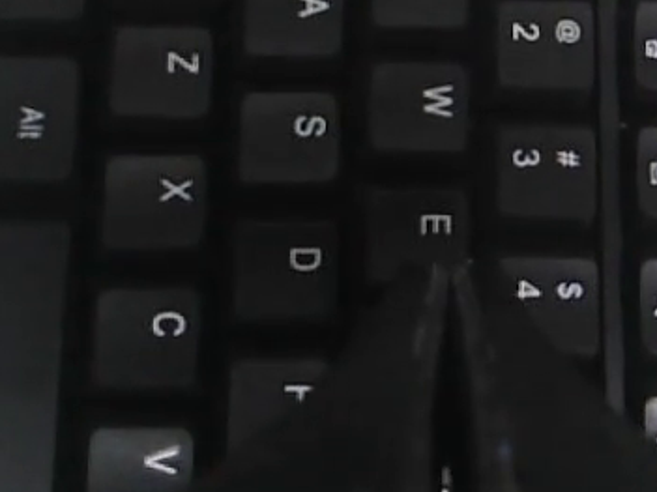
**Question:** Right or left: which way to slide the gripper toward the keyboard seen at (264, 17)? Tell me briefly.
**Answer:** For the keyboard, it's left.

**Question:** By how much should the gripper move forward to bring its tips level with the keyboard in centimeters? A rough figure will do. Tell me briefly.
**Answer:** 3 cm from the fingertips.

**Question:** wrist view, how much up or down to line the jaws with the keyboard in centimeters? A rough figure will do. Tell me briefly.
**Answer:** Nudge it 4 cm up.

